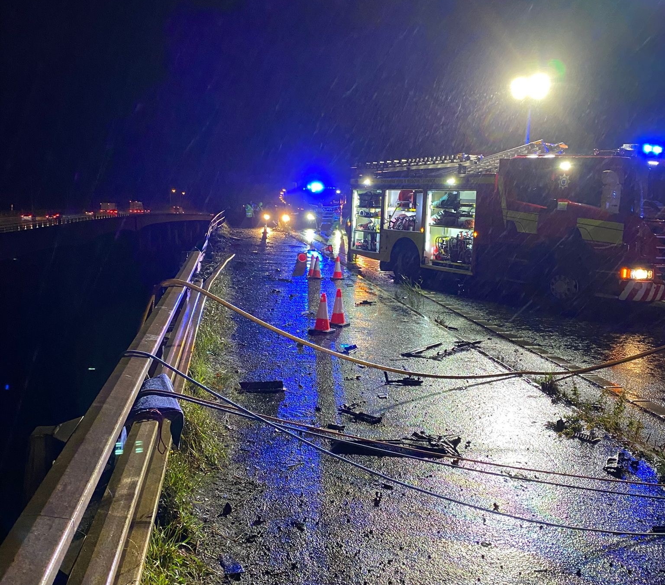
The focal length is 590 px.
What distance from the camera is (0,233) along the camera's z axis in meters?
21.1

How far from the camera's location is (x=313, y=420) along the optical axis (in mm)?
5594

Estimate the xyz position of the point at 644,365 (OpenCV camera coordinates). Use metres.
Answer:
(4.23, 0.99, 8.03)

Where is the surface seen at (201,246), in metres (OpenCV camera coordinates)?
(-3.43, -1.20, 15.46)

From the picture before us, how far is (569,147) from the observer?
27938 mm

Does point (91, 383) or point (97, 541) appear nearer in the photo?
point (97, 541)

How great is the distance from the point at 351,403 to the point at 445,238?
8708 mm

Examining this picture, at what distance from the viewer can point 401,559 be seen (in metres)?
3.48

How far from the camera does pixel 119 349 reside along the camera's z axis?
14.2 metres

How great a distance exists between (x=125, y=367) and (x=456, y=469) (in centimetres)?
271

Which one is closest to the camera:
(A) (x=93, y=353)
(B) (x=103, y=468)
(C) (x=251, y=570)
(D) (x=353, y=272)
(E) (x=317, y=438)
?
(B) (x=103, y=468)

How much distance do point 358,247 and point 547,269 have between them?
7.06 meters

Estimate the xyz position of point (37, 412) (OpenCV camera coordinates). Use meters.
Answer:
(-5.50, 2.24, 11.03)

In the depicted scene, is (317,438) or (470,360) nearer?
(317,438)

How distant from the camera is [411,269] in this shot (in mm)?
15305

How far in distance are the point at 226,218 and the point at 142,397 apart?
4149 cm

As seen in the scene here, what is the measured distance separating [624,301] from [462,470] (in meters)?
7.82

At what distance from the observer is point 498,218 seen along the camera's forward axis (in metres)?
12.8

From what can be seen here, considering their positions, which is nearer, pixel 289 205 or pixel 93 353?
pixel 93 353

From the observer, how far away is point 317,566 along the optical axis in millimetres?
3377

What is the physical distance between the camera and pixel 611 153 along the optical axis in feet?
38.3

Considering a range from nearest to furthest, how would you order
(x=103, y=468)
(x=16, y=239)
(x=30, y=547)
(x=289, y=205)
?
(x=30, y=547), (x=103, y=468), (x=16, y=239), (x=289, y=205)

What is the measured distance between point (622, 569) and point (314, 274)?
39.3ft
